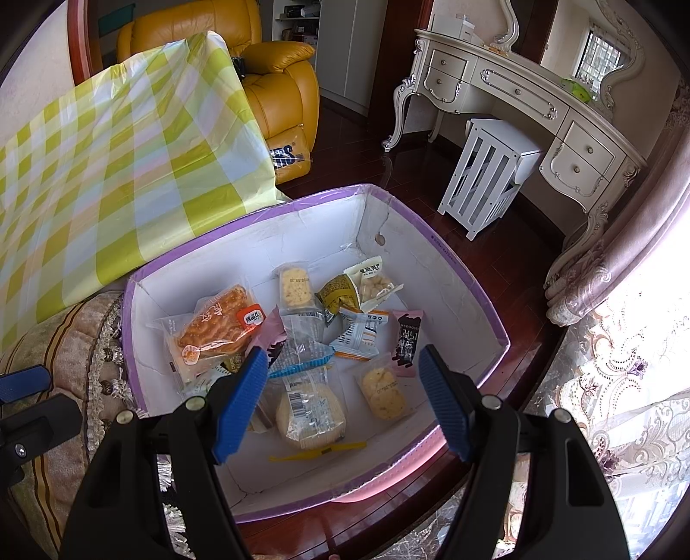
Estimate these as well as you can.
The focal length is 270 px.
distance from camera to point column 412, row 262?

31.3 centimetres

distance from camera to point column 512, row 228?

122.5 centimetres

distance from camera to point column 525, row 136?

81.9 centimetres

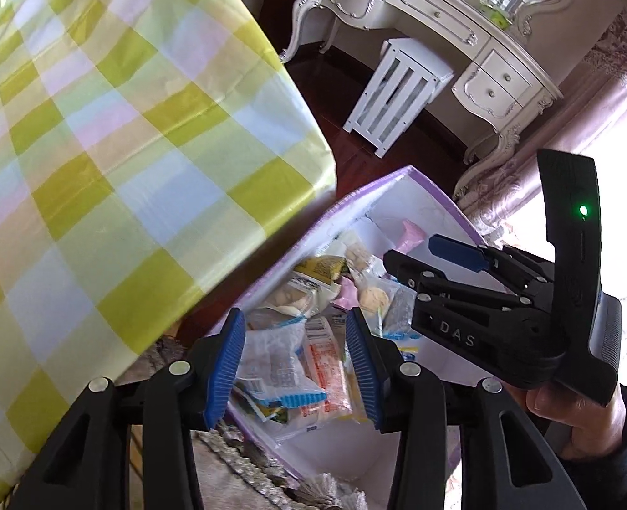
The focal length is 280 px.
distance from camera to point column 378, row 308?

31.8 centimetres

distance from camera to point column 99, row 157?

15.4 centimetres

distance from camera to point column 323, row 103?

125.0 centimetres

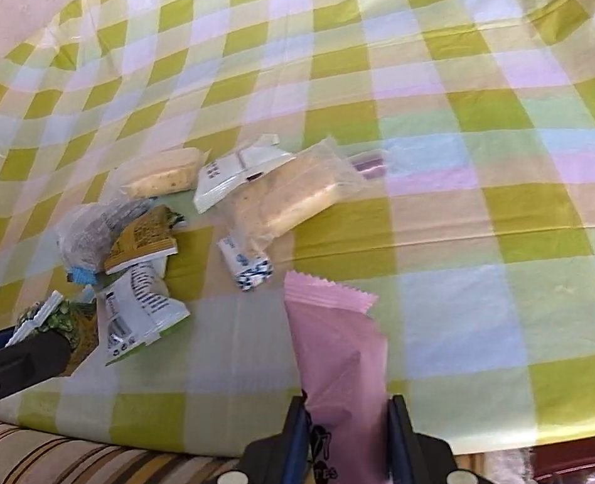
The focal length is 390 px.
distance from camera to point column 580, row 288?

15.8 centimetres

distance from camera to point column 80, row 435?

19.8 centimetres

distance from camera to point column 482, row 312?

16.8 centimetres

